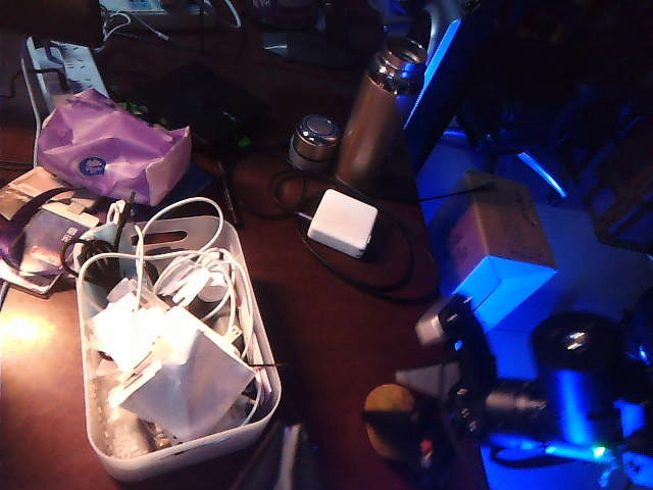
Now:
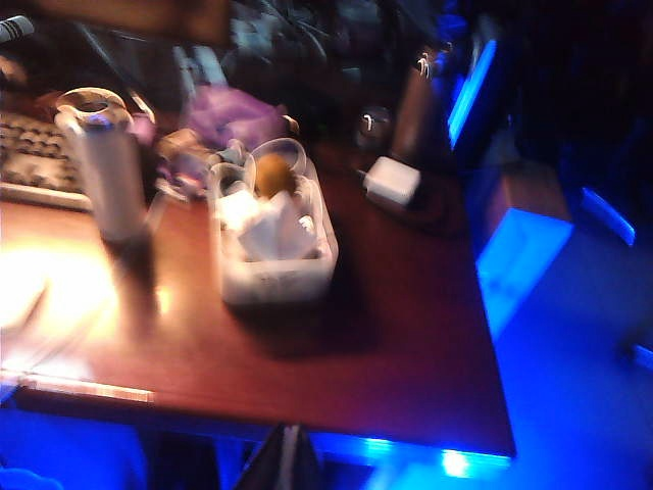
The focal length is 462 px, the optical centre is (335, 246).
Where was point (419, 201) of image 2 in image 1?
[375, 248]
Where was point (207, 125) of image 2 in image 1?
[74, 167]
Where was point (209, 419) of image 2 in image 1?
out of view
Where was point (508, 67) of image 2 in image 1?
[472, 52]
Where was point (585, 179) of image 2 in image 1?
[526, 148]
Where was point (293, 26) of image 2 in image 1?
out of view
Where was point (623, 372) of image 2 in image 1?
hidden
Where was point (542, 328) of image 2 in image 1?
hidden
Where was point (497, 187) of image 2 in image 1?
[465, 217]
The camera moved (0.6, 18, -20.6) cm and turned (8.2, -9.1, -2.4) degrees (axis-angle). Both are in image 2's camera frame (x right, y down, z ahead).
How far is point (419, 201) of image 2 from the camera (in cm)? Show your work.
In image 1: (375, 248)
Lens distortion: small
With the camera's turn undone = (375, 248) rotated by (-8.2, 9.1, 2.4) degrees = (450, 319)
Parallax in y = 319 − 201 = 118 px
Pixels from centre = 319 − 246 = 73 px
Depth = (focal length × move down − pixels from centre × move ahead) / parallax = (462 × 18 − 73 × (-20.6)) / 118 = (8316 − (-1503.8)) / 118 = 9819.8 / 118 = 83.2 cm
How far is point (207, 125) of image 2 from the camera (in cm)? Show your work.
In image 1: (74, 167)
Lens distortion: small
With the camera's turn undone = (74, 167) rotated by (-8.2, 9.1, 2.4) degrees = (168, 229)
Parallax in y = 229 − 125 = 104 px
Pixels from centre = 229 − 246 = -17 px
Depth = (focal length × move down − pixels from centre × move ahead) / parallax = (462 × 18 − (-17) × (-20.6)) / 104 = (8316 − 350.2) / 104 = 7965.8 / 104 = 76.6 cm
